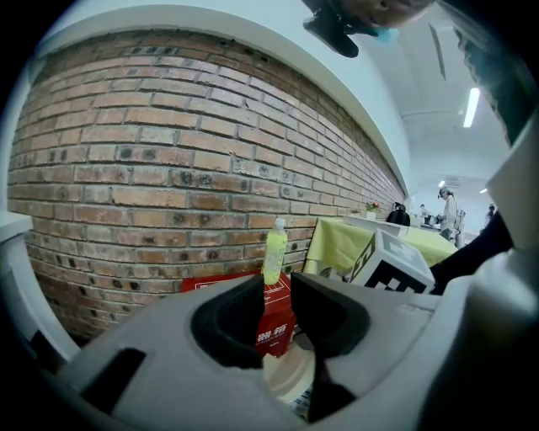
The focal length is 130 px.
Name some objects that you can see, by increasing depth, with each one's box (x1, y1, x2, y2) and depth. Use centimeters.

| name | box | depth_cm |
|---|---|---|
| yellow-green drink bottle | [263, 218, 287, 285] | 36.7 |
| green tablecloth | [304, 218, 457, 274] | 50.5 |
| potted plant | [366, 201, 380, 221] | 72.7 |

